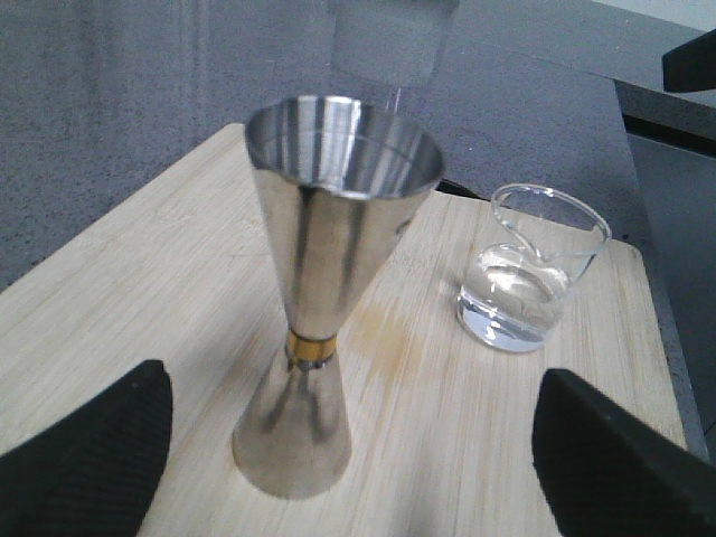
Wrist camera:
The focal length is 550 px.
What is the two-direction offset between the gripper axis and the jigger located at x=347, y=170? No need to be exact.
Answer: Left: 2 millimeters, then up: 40 millimeters.
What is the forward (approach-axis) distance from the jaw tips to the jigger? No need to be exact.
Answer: Roughly 44 millimeters.
